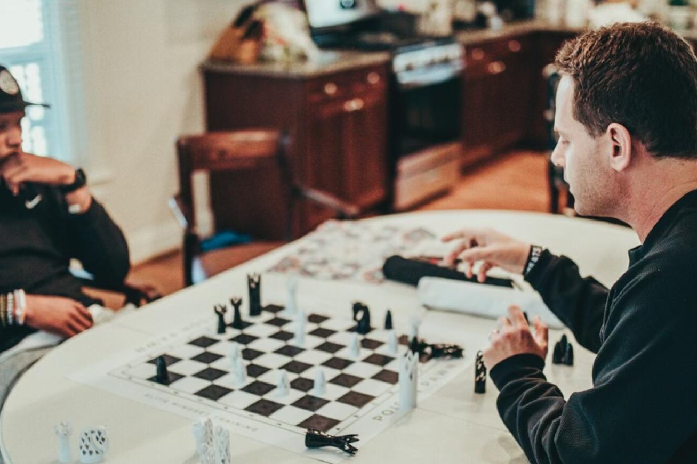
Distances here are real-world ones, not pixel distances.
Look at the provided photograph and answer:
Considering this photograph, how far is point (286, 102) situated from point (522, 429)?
327 centimetres

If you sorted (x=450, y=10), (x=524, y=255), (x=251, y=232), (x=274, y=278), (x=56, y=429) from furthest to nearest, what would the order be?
(x=450, y=10), (x=251, y=232), (x=274, y=278), (x=524, y=255), (x=56, y=429)

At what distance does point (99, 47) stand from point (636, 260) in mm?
3318

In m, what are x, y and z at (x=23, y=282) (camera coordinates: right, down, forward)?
(-0.80, 0.12, 2.31)

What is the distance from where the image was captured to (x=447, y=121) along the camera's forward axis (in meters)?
5.69

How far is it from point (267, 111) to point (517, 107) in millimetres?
2739

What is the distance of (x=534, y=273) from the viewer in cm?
187

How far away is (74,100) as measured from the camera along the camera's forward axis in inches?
162

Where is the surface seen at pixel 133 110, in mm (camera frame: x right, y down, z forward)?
(-1008, -569, 4376)

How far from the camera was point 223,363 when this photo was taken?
1.80 meters

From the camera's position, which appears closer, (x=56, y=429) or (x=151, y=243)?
(x=56, y=429)

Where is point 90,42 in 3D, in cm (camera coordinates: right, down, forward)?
(-113, -83, 410)

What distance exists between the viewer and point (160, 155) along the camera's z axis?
4.58m

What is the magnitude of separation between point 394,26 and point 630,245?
3.45m

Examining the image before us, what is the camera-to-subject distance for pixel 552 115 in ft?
13.7

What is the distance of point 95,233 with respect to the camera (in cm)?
246

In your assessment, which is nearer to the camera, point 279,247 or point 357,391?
point 357,391

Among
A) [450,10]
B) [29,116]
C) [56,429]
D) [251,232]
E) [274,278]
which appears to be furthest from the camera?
[450,10]

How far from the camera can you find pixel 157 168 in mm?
4588

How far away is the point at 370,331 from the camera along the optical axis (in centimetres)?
196

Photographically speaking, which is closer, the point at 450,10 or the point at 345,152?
the point at 345,152

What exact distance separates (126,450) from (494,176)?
4996 mm

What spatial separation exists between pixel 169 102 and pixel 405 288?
2.67m
